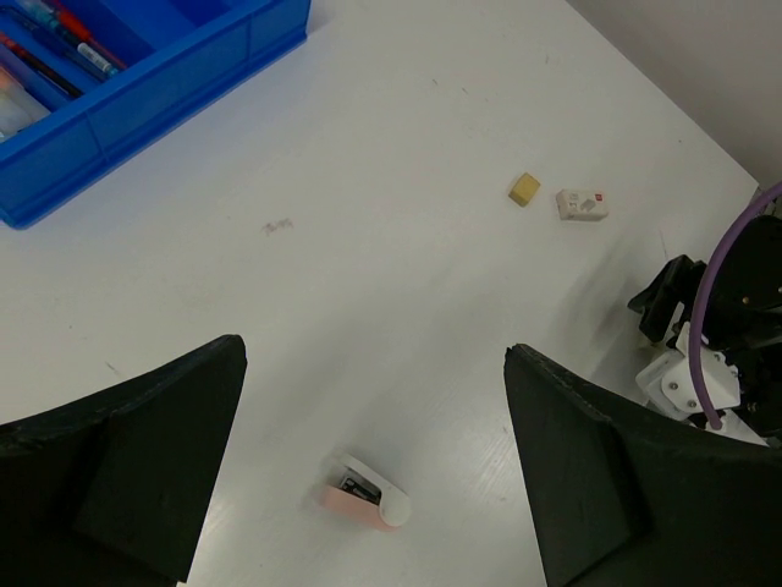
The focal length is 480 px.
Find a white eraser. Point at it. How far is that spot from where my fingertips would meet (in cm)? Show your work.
Where the fingertips would meet: pixel (371, 351), depth ~ 14.9 cm
White eraser: pixel (579, 204), depth ~ 53.0 cm
Ahead = object depth - fingertip depth = 53.0 - 14.9 = 38.1 cm
Right of the fingertips ~ 21.5 cm
Down from the fingertips ~ -12.0 cm
Total distance = sqrt(ahead**2 + right**2 + down**2) = sqrt(38.1**2 + 21.5**2 + (-12.0)**2) = 45.4 cm
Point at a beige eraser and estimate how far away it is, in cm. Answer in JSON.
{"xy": [528, 186], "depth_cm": 51.9}
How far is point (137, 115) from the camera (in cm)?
38.0
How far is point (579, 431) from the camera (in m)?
0.091
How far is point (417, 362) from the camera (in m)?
0.428
